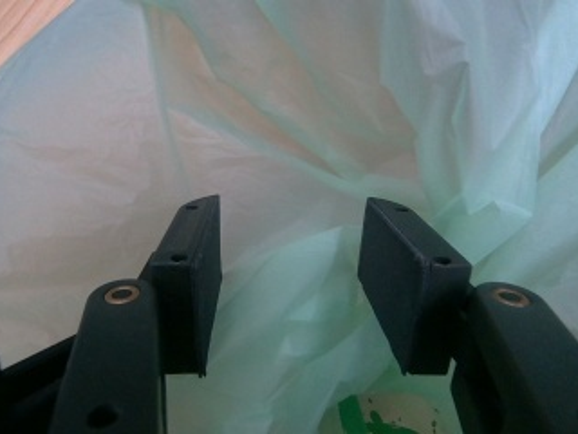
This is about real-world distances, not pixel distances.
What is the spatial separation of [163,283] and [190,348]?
15 mm

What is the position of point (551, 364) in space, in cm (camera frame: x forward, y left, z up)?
(5.9, -3.7, -2.1)

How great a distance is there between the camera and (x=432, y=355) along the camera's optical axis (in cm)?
8.2

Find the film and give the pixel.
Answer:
(289, 299)

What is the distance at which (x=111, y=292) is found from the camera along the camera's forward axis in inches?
2.83

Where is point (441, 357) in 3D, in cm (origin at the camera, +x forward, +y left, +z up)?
(8.2, -3.1, -2.9)

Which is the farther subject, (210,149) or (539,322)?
(210,149)

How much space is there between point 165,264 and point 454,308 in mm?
57

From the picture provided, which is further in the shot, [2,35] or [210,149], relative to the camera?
[2,35]

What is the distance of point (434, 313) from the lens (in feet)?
0.261

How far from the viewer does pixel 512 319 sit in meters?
0.069

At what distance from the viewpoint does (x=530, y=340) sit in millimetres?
64

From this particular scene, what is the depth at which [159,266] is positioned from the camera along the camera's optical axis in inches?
2.93

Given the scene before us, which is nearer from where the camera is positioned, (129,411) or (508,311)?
(129,411)

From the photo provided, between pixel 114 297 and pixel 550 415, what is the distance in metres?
0.068

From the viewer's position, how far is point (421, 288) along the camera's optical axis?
7.8cm

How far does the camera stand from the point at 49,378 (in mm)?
64

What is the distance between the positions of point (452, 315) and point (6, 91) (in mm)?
315
